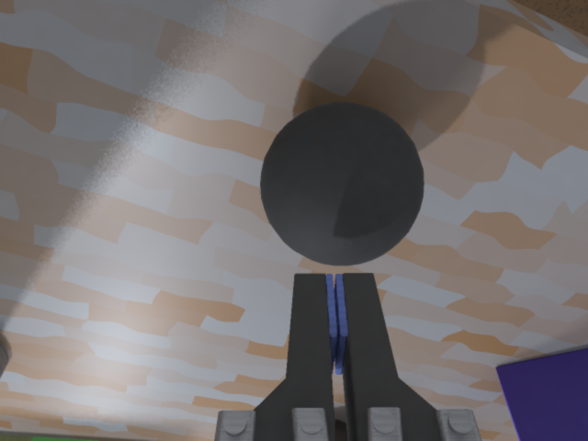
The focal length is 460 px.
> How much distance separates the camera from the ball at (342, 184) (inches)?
5.3 inches
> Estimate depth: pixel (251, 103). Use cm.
17.3 centimetres
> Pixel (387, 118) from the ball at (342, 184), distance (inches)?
1.2 inches
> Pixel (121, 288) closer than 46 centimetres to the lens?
Yes
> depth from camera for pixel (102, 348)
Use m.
0.290 metres
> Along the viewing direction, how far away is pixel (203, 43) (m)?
0.157 metres
